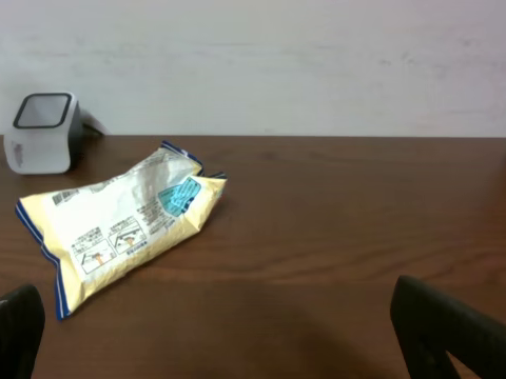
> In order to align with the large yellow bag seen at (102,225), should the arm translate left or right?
left
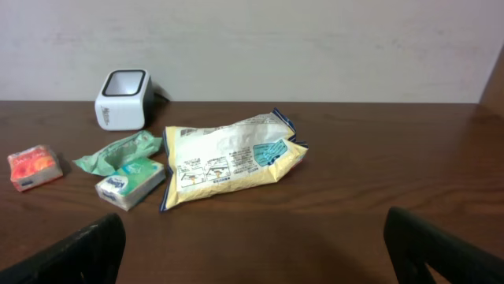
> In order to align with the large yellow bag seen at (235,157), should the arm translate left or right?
left
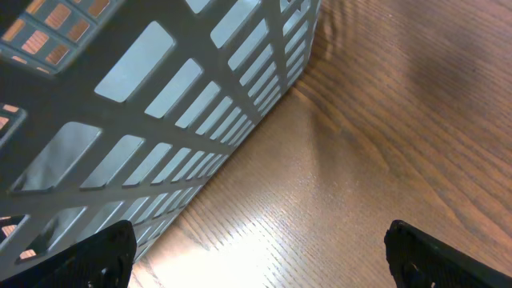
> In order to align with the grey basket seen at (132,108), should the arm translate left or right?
left
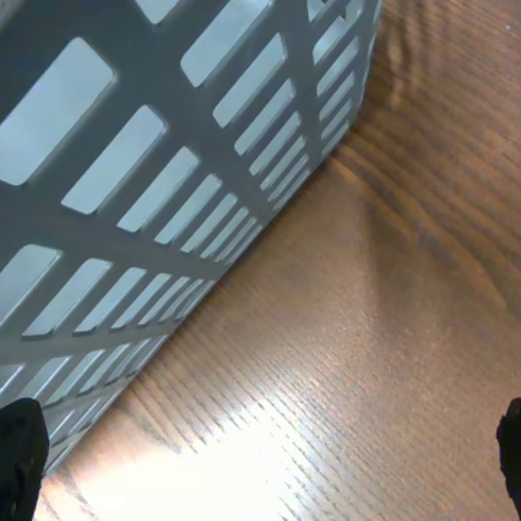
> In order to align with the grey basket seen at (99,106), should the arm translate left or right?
left
